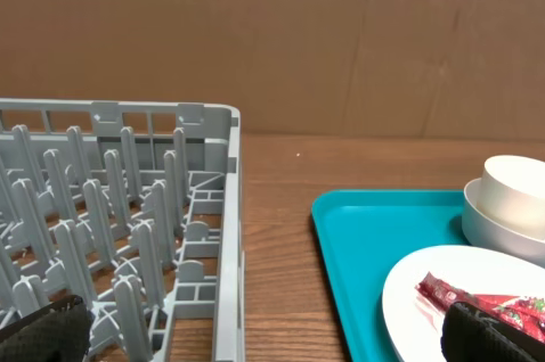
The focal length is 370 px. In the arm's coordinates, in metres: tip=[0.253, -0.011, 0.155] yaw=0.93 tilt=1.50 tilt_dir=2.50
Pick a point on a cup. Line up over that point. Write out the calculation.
Cup: pixel (531, 191)
Going straight down, the gripper lands: below the picture
Offset right in the picture ≈ 0.247 m
Offset up in the picture ≈ 0.222 m
Picture right, in the arm's axes = (cos(yaw), sin(yaw)) = (cos(0.93), sin(0.93)) = (0.598, 0.802)
Picture up, in the arm's axes = (-sin(yaw), cos(yaw)) = (-0.802, 0.598)
Move = offset right · picture right + offset up · picture up = 0.247 · (0.598, 0.802) + 0.222 · (-0.802, 0.598) = (-0.030, 0.331) m
Goal = tip + move = (0.253, -0.011) + (-0.030, 0.331) = (0.223, 0.320) m
Distance to move = √((-0.030)² + 0.331²) = 0.332 m
Lined up to begin with (within 0.02 m)? 0.332 ≥ 0.02, so no
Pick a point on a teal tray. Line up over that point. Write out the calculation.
Teal tray: pixel (374, 224)
Going straight down, the gripper lands: below the picture
Offset right in the picture ≈ 0.128 m
Offset up in the picture ≈ 0.265 m
Picture right, in the arm's axes = (cos(yaw), sin(yaw)) = (cos(0.93), sin(0.93)) = (0.598, 0.802)
Picture up, in the arm's axes = (-sin(yaw), cos(yaw)) = (-0.802, 0.598)
Move = offset right · picture right + offset up · picture up = 0.128 · (0.598, 0.802) + 0.265 · (-0.802, 0.598) = (-0.136, 0.261) m
Goal = tip + move = (0.253, -0.011) + (-0.136, 0.261) = (0.117, 0.250) m
Distance to move = √((-0.136)² + 0.261²) = 0.294 m
Lined up to begin with (within 0.02 m)? 0.294 ≥ 0.02, so no
